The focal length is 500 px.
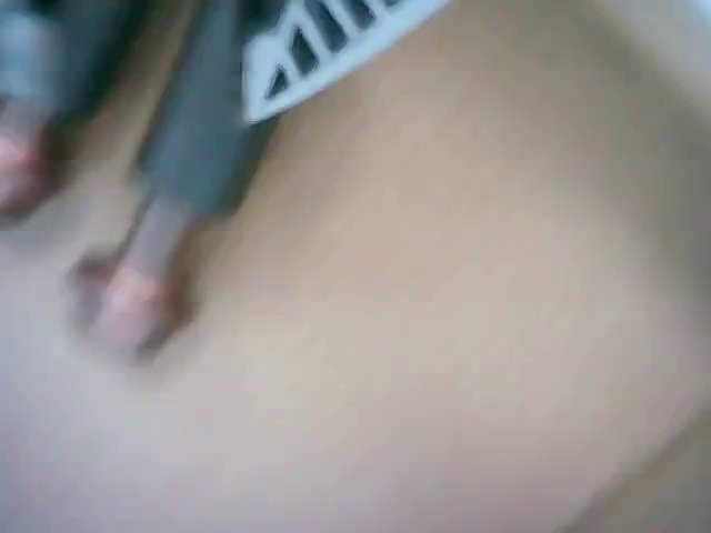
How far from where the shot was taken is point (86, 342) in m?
0.177

